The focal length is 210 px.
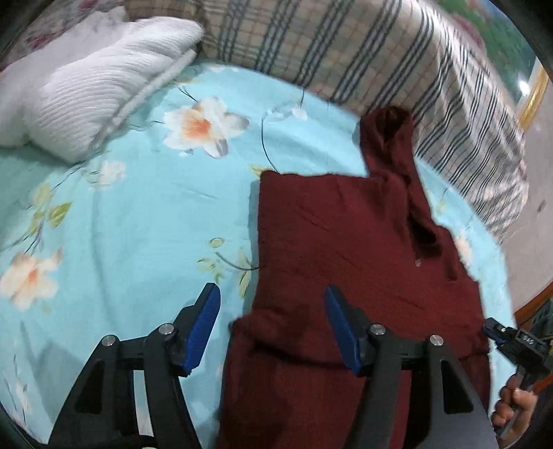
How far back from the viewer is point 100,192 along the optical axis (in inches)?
5.48

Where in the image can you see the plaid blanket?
(345,48)

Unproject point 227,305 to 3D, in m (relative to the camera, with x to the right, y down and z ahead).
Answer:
(-0.031, 0.052, 0.142)

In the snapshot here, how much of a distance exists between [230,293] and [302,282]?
2.16 inches

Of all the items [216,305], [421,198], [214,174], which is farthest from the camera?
[421,198]

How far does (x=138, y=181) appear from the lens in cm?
16.1

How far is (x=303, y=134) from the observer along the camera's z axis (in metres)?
0.29

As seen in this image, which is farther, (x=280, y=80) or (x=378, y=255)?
(x=280, y=80)

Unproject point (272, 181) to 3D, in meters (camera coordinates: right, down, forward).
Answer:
(0.000, -0.050, 0.208)

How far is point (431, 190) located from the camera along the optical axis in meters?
0.38

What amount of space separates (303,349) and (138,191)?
183mm

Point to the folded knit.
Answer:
[96, 94]

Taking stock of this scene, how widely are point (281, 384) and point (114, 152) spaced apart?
25.5 cm

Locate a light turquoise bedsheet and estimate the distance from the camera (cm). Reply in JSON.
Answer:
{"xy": [138, 221], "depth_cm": 14.5}

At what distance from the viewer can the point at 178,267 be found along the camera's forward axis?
0.14 meters

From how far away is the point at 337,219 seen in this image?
21.1 cm

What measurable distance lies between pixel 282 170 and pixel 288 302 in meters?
0.16

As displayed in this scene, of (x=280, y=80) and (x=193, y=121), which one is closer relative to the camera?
(x=193, y=121)

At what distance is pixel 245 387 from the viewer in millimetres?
112

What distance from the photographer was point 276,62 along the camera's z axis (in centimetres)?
29.7
